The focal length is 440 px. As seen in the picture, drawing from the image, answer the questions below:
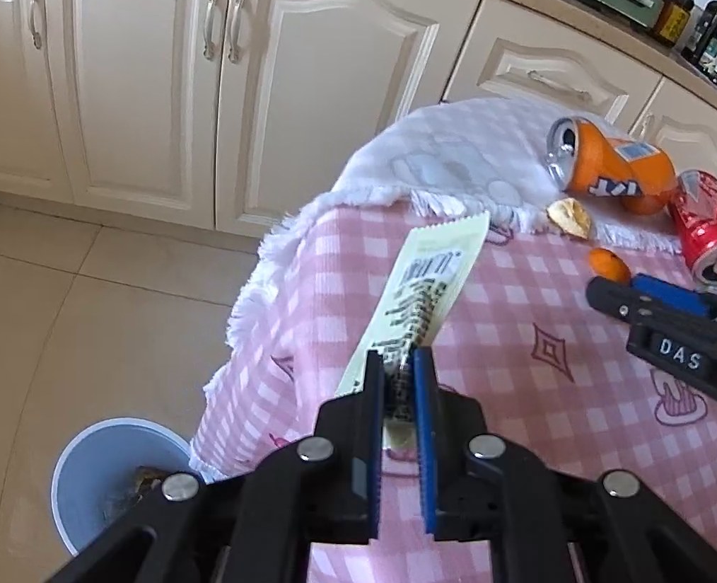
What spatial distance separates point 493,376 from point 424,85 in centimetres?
65.8

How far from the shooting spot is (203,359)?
35.38 inches

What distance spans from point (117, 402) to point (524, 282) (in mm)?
849

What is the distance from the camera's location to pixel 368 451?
8.4 cm

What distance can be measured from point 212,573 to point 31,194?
1.26 m

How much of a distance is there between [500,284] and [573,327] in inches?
1.85

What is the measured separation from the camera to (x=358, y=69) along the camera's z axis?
0.68 meters

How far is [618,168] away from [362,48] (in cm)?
54.6

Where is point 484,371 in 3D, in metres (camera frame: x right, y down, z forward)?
(0.054, 0.035, 0.182)

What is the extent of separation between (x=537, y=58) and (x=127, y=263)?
3.342ft

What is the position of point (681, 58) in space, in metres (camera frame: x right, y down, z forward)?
(0.792, -0.562, 0.737)

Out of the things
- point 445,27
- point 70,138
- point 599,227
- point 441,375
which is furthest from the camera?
point 70,138

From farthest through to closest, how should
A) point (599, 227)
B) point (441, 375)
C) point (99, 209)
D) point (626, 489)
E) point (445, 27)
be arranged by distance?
point (99, 209), point (445, 27), point (599, 227), point (441, 375), point (626, 489)

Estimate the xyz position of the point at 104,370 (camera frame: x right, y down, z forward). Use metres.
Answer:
(-0.549, 0.179, 0.817)

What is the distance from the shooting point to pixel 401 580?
12.0 cm

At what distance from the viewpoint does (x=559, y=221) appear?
0.26m

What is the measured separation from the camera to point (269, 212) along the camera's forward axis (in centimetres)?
95.9

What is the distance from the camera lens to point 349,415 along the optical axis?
0.10m

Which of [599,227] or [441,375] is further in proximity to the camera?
[599,227]

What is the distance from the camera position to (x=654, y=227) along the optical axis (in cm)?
29.3

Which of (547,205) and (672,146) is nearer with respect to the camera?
(547,205)

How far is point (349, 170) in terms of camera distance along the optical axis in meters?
0.26

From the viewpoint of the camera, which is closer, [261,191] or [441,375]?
[441,375]
